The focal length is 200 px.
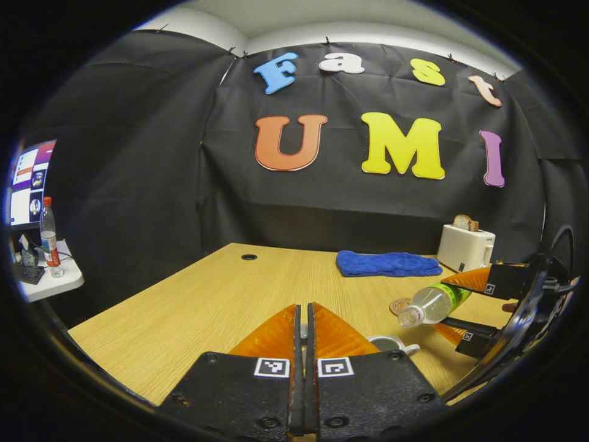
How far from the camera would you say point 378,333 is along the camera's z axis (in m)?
0.259

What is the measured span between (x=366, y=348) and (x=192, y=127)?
1019 mm

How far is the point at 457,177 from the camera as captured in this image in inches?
22.21

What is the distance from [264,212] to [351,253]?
391mm

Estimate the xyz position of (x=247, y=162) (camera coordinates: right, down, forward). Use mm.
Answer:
(-206, -290, 804)

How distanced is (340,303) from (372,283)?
0.473ft

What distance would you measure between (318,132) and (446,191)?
59.2 centimetres

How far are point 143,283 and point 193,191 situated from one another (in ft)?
1.707

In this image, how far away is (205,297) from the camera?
0.359 m

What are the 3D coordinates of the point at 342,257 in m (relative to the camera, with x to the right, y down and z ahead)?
(0.155, 0.134, 0.610)

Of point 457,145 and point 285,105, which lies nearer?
point 457,145

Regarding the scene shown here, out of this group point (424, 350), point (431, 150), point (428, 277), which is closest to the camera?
point (424, 350)

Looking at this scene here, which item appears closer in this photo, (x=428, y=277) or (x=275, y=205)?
(x=428, y=277)

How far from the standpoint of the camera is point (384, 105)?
2.069 ft

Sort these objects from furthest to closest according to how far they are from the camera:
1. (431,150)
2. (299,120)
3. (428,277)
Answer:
(299,120) > (431,150) > (428,277)

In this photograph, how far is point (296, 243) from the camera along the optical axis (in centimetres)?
78.6

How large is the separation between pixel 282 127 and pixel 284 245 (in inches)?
23.02

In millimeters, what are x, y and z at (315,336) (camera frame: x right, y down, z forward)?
(11, 75, 94)

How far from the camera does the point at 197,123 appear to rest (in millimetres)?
755

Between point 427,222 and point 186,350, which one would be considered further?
point 427,222

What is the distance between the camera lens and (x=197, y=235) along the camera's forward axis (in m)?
0.841

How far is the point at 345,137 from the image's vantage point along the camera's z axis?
0.703 m

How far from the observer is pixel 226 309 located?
327 millimetres
